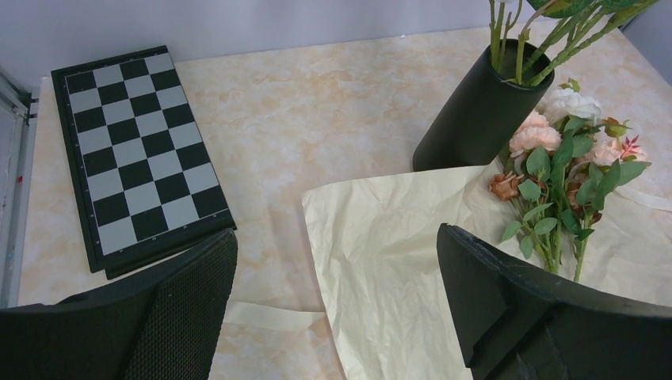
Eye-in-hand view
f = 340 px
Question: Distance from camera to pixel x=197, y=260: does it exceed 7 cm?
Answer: Yes.

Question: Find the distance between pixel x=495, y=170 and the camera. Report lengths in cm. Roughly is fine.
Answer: 53 cm.

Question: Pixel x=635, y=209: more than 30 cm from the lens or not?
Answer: Yes.

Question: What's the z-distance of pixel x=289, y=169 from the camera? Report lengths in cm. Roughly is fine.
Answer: 50 cm.

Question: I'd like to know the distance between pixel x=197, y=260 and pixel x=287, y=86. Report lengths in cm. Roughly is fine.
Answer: 50 cm.

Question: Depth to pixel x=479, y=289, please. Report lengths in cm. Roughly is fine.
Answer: 11 cm.

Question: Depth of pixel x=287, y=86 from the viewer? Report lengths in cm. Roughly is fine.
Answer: 57 cm.

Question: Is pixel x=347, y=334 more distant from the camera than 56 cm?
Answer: No.

